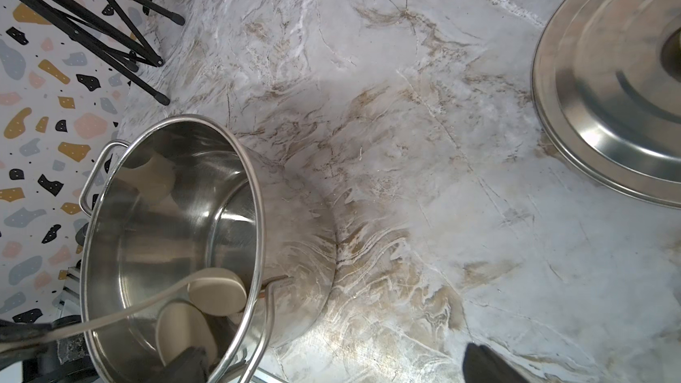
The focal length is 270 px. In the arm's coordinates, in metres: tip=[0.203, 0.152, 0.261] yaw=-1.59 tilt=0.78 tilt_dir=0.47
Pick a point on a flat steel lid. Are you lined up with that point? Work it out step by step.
Flat steel lid: at (628, 109)
Spot straight below the gripper: (431, 296)
Offset right in the picture ≈ 0.192 m
Offset up in the picture ≈ 0.168 m
Picture right, in the arm's axes = (cos(yaw), sin(yaw)) = (cos(-1.59), sin(-1.59)) = (-0.019, -1.000)
Picture up, in the arm's axes = (-sin(yaw), cos(yaw)) = (1.000, -0.019)
Move = offset right × picture right + offset up × picture up = 0.192 × (-0.019, -1.000) + 0.168 × (1.000, -0.019) = (0.164, -0.195) m
New position = tip + move = (0.203, 0.152) + (0.164, -0.195) = (0.367, -0.043) m
Distance to move = √(0.164² + (-0.195)²) = 0.255 m
Lined up (within 0.02 m)? 0.255 ≥ 0.02, so no
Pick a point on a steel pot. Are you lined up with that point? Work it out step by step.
Steel pot: at (145, 236)
Spot straight below the gripper: (431, 296)
Offset right in the picture ≈ -0.366 m
Offset up in the picture ≈ 0.067 m
Picture right, in the arm's axes = (cos(yaw), sin(yaw)) = (cos(-1.59), sin(-1.59)) = (-0.019, -1.000)
Picture up, in the arm's axes = (-sin(yaw), cos(yaw)) = (1.000, -0.019)
Move = offset right × picture right + offset up × picture up = -0.366 × (-0.019, -1.000) + 0.067 × (1.000, -0.019) = (0.074, 0.365) m
New position = tip + move = (0.203, 0.152) + (0.074, 0.365) = (0.277, 0.517) m
Distance to move = √(0.074² + 0.365²) = 0.372 m
Lined up (within 0.02 m)? 0.372 ≥ 0.02, so no
